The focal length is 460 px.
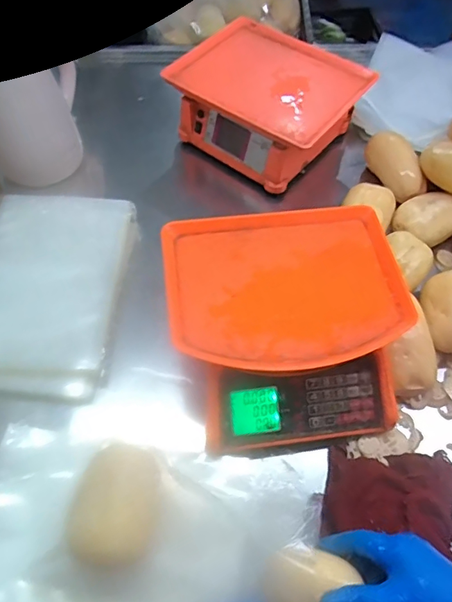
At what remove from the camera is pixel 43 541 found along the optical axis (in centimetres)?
49.3

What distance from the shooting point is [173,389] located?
1.992 feet

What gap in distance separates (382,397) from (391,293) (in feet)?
0.41

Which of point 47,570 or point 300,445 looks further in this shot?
point 300,445

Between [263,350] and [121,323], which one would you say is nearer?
[263,350]

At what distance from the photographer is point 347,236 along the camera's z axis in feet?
1.94

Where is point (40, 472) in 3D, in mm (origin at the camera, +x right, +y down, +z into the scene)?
(-214, 199, 529)

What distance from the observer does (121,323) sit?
642 mm

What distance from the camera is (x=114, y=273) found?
67.4 cm

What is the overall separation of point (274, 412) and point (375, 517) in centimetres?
15.5

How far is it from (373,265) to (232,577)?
1.274 feet

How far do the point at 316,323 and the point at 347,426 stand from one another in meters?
0.14

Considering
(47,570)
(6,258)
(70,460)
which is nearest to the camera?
(47,570)

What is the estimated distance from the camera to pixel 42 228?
0.70 m

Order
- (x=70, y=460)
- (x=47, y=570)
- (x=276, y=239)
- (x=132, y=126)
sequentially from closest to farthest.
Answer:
(x=47, y=570) < (x=70, y=460) < (x=276, y=239) < (x=132, y=126)

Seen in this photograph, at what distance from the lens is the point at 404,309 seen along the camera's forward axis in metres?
0.55

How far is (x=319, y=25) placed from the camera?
1927 millimetres

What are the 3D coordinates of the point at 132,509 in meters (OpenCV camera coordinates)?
(-0.092, 0.205, 0.450)

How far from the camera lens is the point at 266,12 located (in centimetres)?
102.0

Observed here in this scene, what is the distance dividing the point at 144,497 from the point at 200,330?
18.4 centimetres

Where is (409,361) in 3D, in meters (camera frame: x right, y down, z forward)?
(0.233, 0.077, 0.579)

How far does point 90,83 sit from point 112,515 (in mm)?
907

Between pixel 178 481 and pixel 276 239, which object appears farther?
pixel 276 239
